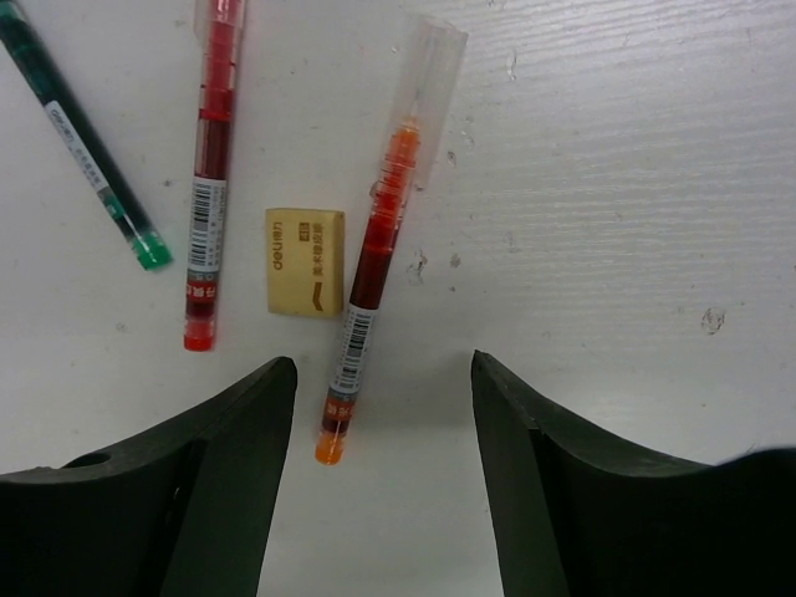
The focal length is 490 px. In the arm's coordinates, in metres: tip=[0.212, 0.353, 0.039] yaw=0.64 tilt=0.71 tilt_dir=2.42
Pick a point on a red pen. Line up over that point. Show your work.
Red pen: at (427, 83)
Spot straight below the gripper: (391, 353)
Error right in the image ≈ 0.013 m
Error up in the image ≈ 0.083 m
Image right, in the arm's axes = (cos(yaw), sin(yaw)) = (cos(0.64), sin(0.64)) = (0.802, 0.597)
Image up, in the arm's axes = (-sin(yaw), cos(yaw)) = (-0.597, 0.802)
Move = error right × image right + error up × image up = 0.013 × (0.802, 0.597) + 0.083 × (-0.597, 0.802) = (-0.039, 0.074) m
New position = tip + move = (0.212, 0.353) + (-0.039, 0.074) = (0.173, 0.427) m
Distance to move = √((-0.039)² + 0.074²) = 0.084 m
Lined up to begin with (within 0.02 m)? 0.084 ≥ 0.02, so no
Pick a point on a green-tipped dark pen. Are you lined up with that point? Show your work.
Green-tipped dark pen: at (26, 49)
Spot straight below the gripper: (391, 353)
Error right in the image ≈ -0.111 m
Error up in the image ≈ 0.097 m
Image right, in the arm's axes = (cos(yaw), sin(yaw)) = (cos(0.64), sin(0.64)) = (0.802, 0.597)
Image up, in the arm's axes = (-sin(yaw), cos(yaw)) = (-0.597, 0.802)
Move = error right × image right + error up × image up = -0.111 × (0.802, 0.597) + 0.097 × (-0.597, 0.802) = (-0.147, 0.012) m
New position = tip + move = (0.212, 0.353) + (-0.147, 0.012) = (0.065, 0.365) m
Distance to move = √((-0.147)² + 0.012²) = 0.147 m
Lined up (within 0.02 m)? 0.147 ≥ 0.02, so no
